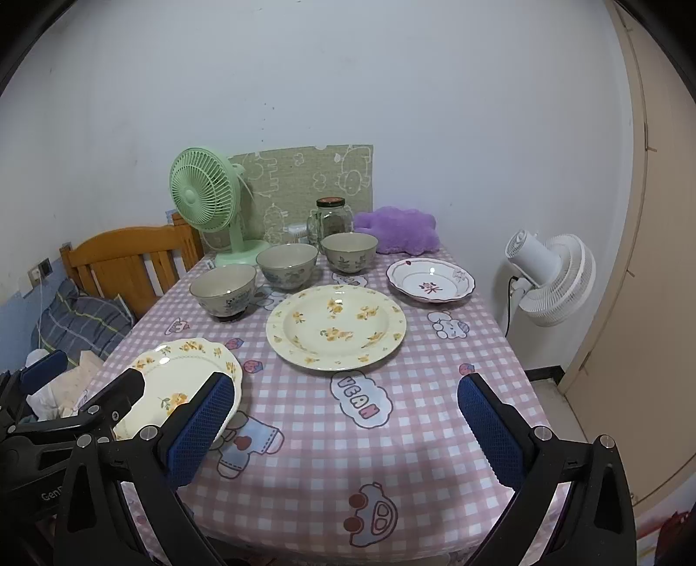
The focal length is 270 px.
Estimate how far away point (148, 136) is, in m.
0.572
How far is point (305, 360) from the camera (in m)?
0.320
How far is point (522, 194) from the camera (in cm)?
65.3
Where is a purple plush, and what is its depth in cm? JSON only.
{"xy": [399, 230], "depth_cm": 64.6}
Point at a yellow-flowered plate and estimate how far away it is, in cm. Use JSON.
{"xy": [329, 327], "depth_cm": 41.9}
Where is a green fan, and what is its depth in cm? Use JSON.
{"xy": [204, 181], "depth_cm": 47.0}
